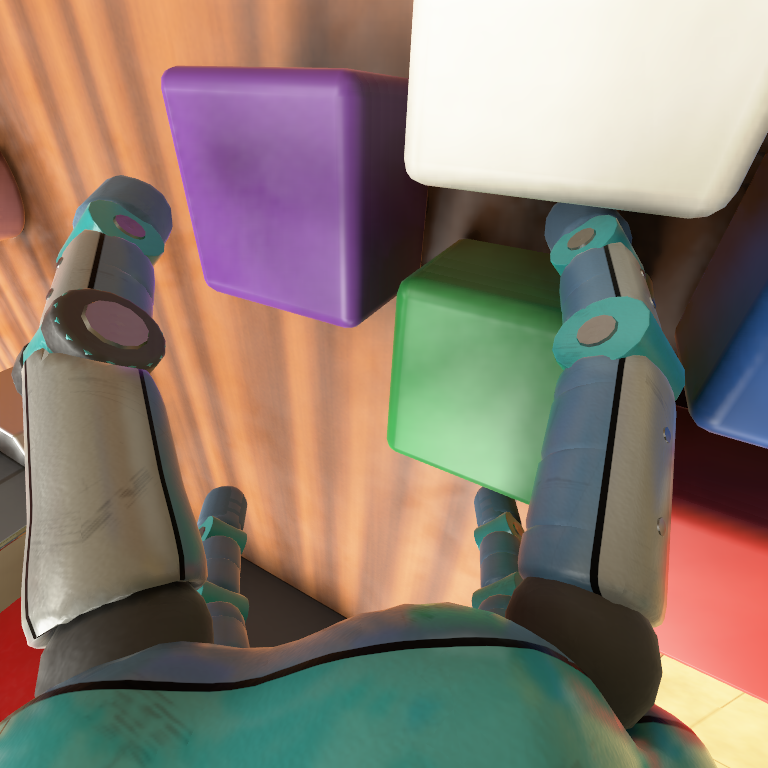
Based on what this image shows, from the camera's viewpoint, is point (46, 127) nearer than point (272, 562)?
Yes

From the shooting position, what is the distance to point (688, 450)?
109 millimetres

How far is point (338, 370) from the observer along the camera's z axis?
0.193 metres

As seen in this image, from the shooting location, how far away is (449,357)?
0.332 ft

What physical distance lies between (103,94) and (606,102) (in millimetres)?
210

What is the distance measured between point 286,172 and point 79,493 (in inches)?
3.26

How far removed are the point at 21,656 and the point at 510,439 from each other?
6.697 ft

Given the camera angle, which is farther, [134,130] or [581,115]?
[134,130]

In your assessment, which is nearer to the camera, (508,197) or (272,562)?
(508,197)

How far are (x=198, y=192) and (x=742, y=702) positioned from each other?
2041 millimetres

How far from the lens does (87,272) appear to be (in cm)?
6.2

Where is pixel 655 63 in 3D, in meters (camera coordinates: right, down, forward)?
(0.040, -0.047, 0.059)

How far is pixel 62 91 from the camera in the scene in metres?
0.185

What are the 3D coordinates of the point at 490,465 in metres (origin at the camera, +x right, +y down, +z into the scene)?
(0.030, 0.023, 0.113)

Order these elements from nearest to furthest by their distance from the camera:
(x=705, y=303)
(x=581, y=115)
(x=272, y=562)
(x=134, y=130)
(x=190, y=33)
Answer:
1. (x=581, y=115)
2. (x=705, y=303)
3. (x=190, y=33)
4. (x=134, y=130)
5. (x=272, y=562)

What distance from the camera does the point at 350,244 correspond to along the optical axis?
0.100 meters

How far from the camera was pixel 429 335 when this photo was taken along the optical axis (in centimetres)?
10.1

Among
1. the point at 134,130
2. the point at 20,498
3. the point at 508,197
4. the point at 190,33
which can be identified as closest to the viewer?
the point at 508,197

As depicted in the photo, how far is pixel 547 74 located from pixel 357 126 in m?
0.039

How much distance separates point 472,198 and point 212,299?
0.478ft

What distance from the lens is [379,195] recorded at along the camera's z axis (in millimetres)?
101

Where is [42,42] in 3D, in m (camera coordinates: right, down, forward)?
(-0.151, -0.151, 0.176)

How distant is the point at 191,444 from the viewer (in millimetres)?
308
